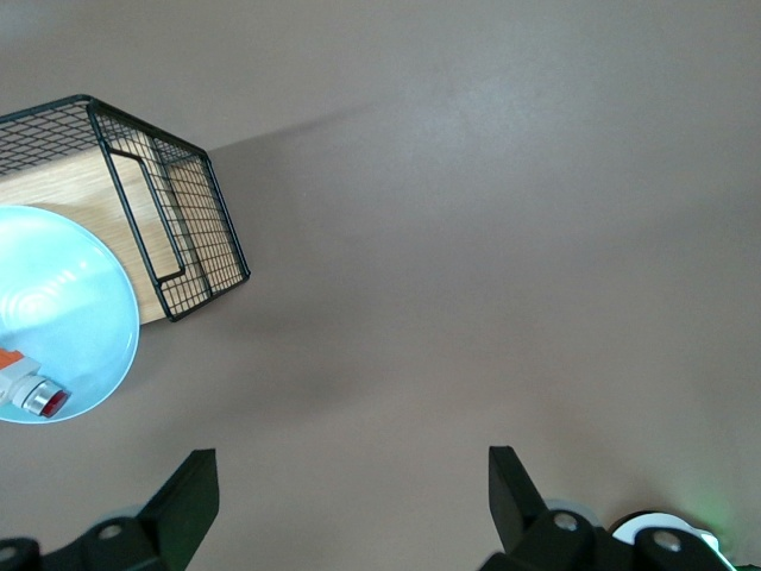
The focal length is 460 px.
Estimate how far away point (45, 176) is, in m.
0.375
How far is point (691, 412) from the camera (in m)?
0.621
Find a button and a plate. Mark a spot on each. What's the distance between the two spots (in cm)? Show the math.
Button: at (26, 387), depth: about 38.4 cm
Plate: at (54, 303), depth: about 39.3 cm
Gap across the image: about 7.2 cm
Depth gap = 39.3 - 38.4 = 0.9 cm
Distance = sqrt(gap across the image^2 + depth gap^2) = sqrt(7.2^2 + 0.9^2) = 7.3 cm
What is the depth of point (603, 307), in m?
0.590
